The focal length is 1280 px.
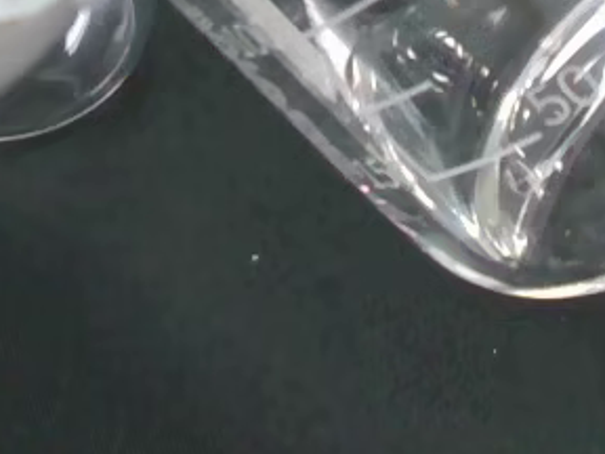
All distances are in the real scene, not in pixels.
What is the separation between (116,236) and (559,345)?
8.4cm

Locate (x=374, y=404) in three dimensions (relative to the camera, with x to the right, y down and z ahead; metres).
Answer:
(0.013, 0.031, 0.232)

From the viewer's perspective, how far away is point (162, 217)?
0.788ft

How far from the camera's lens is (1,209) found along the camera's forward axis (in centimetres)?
23.7

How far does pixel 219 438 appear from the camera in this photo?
0.227 m

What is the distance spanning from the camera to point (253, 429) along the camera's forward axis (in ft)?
0.748

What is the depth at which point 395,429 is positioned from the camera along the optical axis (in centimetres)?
23.1

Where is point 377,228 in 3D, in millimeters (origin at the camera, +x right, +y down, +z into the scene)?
(14, 0, 244)

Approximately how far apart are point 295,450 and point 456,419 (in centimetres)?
2.9

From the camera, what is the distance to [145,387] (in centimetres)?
22.9

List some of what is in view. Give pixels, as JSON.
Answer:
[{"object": "clear glass beaker", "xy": [540, 22]}]

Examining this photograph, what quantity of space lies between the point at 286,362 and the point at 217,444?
19 mm

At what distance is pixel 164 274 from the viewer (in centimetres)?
23.6

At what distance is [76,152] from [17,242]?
2.1 cm

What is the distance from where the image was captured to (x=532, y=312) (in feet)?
0.792
